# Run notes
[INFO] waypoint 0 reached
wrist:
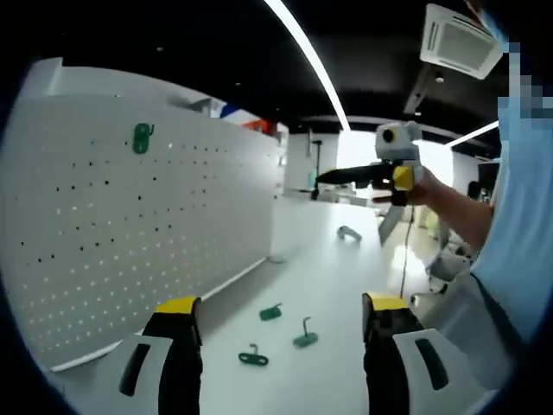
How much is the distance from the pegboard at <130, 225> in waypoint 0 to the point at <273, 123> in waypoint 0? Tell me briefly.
roughly 5.06 metres

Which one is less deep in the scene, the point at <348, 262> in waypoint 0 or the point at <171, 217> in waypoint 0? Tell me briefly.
Looks like the point at <171, 217> in waypoint 0.

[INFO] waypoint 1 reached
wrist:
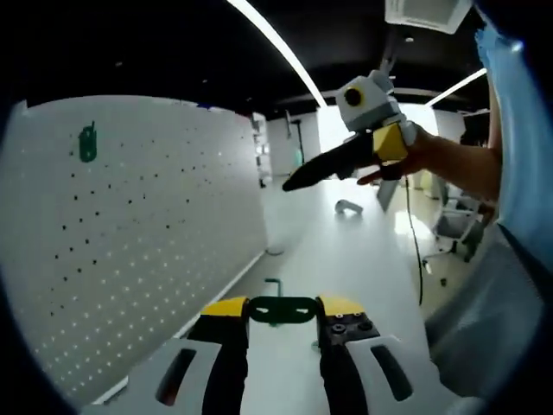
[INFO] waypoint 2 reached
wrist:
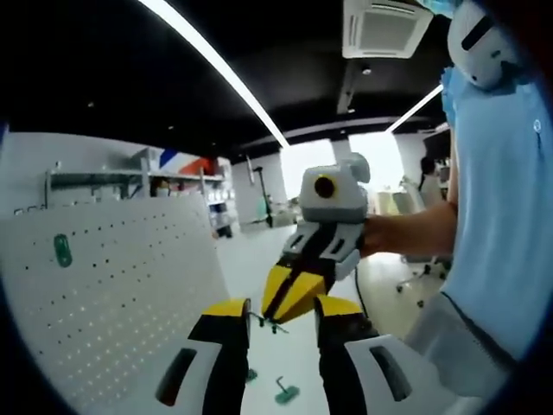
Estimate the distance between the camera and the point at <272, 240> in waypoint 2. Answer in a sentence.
I'd estimate 1.43 metres.

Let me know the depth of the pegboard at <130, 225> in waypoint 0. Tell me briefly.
0.19 metres from the camera.

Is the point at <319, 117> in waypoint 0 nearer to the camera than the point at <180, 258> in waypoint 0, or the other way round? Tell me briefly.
Going with the point at <180, 258> in waypoint 0.

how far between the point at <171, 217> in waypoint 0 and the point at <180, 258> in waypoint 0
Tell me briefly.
Roughly 0.08 metres.

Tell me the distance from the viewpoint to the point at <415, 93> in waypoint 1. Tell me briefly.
About 3.13 metres.

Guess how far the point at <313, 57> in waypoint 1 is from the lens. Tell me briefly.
Looks like 2.52 metres.

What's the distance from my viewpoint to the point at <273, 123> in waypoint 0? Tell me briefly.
Around 4.63 metres.

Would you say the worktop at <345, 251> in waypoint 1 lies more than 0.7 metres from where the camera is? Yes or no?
No.

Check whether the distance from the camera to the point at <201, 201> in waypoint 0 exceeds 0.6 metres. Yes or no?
No.

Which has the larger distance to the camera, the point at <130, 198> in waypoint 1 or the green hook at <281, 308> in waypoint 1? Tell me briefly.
Farther: the point at <130, 198> in waypoint 1

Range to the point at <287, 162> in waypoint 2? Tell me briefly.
Close to 5.50 metres.

